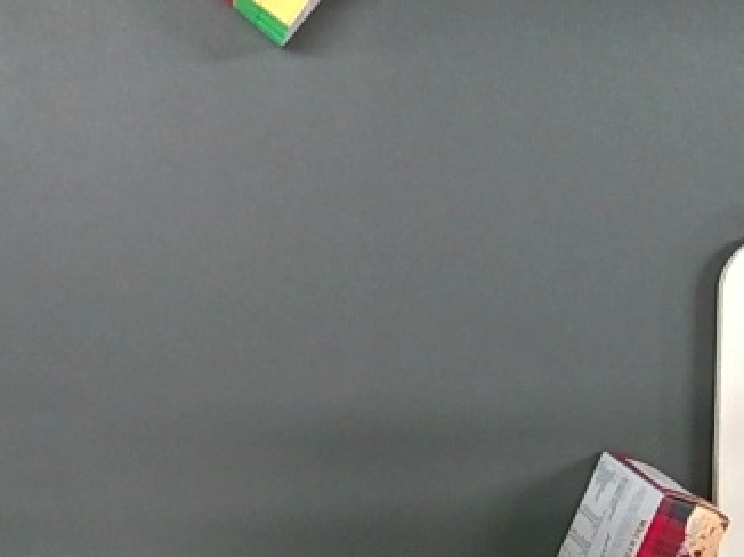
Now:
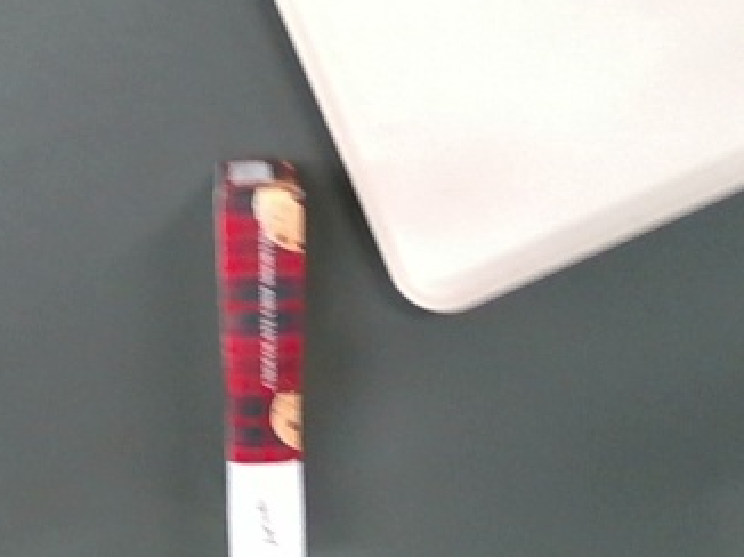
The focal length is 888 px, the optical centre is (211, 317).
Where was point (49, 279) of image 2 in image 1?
[409, 487]
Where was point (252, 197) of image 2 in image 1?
[689, 510]
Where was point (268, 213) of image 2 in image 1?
[696, 528]
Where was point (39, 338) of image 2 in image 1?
[374, 535]
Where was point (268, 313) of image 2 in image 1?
out of view
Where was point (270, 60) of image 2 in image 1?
[684, 383]
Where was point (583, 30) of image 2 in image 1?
out of view
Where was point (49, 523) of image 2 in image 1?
out of view
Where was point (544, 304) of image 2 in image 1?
out of view
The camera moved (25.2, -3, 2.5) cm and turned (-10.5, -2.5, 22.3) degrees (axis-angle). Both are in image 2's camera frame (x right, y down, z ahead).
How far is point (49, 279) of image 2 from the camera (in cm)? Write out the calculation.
Same point in image 1: (409, 487)
Lens distortion: small
With the camera's turn undone = (409, 487) rotated by (10.5, 2.5, -22.3) degrees = (466, 232)
Shift in x = 466 - 49 = 417 px
Pixels from centre = 466 - 211 = 255 px
Depth = (focal length · move right - pixels from centre · move ahead) / shift = (888 · 25.2 - 255 · 2.5) / 417 = (22377.6 - 637.5) / 417 = 21740.1 / 417 = 52.1 cm
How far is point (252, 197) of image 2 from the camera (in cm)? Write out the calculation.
Same point in image 1: (689, 510)
Lens distortion: small
With the camera's turn undone = (689, 510) rotated by (10.5, 2.5, -22.3) degrees = (745, 145)
Shift in x = 745 - 252 = 493 px
Pixels from centre = 745 - 211 = 534 px
Depth = (focal length · move right - pixels from centre · move ahead) / shift = (888 · 25.2 - 534 · 2.5) / 493 = (22377.6 - 1335) / 493 = 21042.6 / 493 = 42.7 cm
